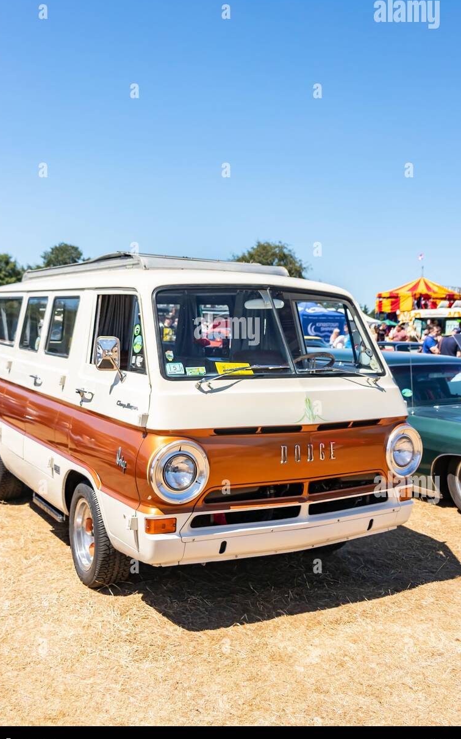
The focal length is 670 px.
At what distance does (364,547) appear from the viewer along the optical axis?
5.60 meters

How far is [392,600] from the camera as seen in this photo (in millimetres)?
4546

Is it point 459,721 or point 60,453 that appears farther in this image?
point 60,453

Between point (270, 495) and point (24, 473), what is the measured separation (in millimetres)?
2544

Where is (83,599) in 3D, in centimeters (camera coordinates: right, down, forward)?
(-97, 152, 443)

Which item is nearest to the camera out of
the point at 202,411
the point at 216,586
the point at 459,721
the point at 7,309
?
the point at 459,721

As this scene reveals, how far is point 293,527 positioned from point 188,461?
789 millimetres

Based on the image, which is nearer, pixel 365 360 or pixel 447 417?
pixel 365 360

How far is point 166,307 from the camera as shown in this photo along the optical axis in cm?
418

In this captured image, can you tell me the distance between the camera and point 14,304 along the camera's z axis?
6.37 metres

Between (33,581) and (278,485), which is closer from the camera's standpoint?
(278,485)

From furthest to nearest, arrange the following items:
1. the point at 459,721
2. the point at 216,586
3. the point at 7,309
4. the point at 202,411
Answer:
the point at 7,309 > the point at 216,586 > the point at 202,411 > the point at 459,721

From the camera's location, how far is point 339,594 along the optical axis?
4603 millimetres

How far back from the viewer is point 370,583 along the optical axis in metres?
4.83

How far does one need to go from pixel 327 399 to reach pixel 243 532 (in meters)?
1.00

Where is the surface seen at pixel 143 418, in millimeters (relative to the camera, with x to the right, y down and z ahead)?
(-486, 272, 3733)

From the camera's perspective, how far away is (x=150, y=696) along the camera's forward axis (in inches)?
131

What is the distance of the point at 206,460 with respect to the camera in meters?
3.72

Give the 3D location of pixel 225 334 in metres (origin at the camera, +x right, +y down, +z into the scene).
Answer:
(-0.04, -0.24, 4.53)

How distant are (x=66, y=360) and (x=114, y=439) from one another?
116 centimetres

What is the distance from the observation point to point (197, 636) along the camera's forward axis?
13.0 feet

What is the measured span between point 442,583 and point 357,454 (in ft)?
4.52

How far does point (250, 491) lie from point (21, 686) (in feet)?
5.14
